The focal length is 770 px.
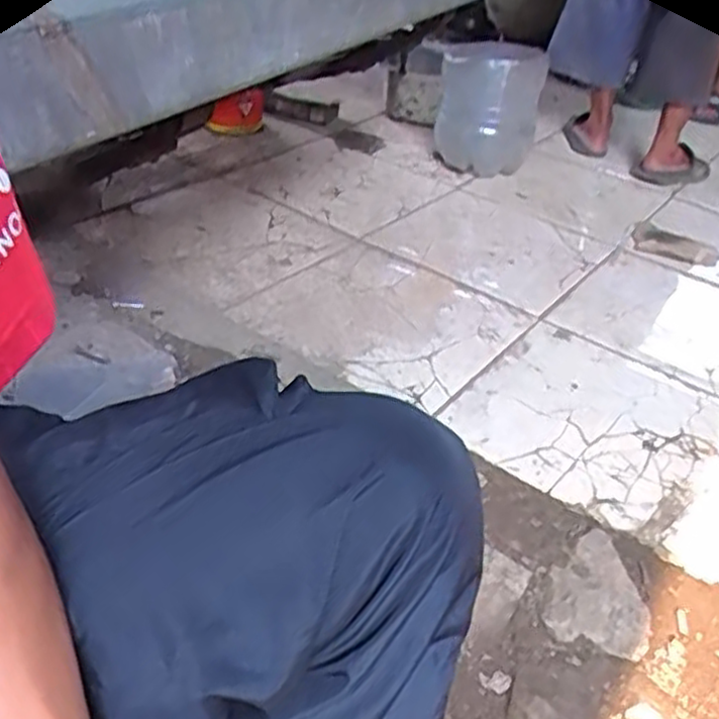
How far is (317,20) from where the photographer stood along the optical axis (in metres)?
0.797

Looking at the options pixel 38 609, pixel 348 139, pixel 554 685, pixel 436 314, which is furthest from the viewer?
pixel 348 139

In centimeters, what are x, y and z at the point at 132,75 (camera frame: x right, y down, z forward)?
(-18.1, -22.7, 61.5)

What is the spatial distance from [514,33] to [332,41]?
1.156m

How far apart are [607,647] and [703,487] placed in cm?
36.4

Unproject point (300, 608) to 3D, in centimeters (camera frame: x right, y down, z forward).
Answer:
(-2.6, 11.0, 34.1)

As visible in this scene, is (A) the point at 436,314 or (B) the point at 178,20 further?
(A) the point at 436,314

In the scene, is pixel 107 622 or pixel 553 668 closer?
pixel 107 622

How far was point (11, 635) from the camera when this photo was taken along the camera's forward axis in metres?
0.309

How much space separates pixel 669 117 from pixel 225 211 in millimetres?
876

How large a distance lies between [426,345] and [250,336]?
279mm

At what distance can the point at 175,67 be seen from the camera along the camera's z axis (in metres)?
0.658

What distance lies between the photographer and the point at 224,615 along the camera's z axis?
33.2 cm

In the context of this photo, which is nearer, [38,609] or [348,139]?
[38,609]

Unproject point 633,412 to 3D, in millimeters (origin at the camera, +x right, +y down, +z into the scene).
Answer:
(416, 81, 1168)

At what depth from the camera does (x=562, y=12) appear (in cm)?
162.5

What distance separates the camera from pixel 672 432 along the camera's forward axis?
3.704 feet

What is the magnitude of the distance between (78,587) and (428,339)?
0.941 metres

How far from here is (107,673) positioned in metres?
0.338

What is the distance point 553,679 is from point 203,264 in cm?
87.8

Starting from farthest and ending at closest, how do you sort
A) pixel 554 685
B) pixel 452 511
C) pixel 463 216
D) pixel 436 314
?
1. pixel 463 216
2. pixel 436 314
3. pixel 554 685
4. pixel 452 511

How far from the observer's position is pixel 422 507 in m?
0.362

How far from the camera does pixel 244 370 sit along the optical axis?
15.83 inches
